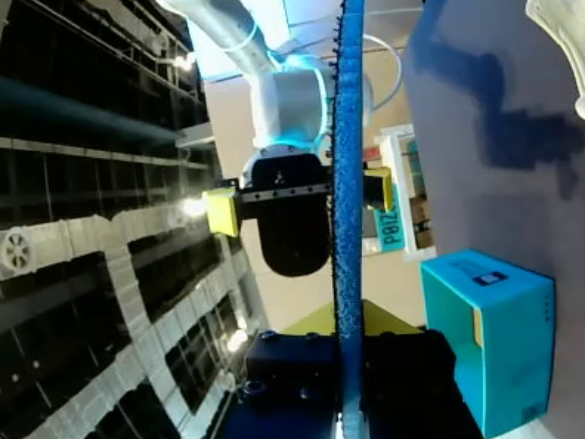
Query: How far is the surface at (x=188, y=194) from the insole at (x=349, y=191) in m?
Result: 6.68
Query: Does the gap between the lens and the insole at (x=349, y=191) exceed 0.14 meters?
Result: no
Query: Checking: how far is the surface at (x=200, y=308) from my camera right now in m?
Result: 6.03
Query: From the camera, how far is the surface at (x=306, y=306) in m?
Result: 2.66
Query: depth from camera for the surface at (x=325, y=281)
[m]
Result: 2.59
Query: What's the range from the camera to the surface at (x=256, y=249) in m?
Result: 2.58
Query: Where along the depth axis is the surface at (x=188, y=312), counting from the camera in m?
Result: 5.64
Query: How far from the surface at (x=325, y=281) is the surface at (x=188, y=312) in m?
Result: 4.04
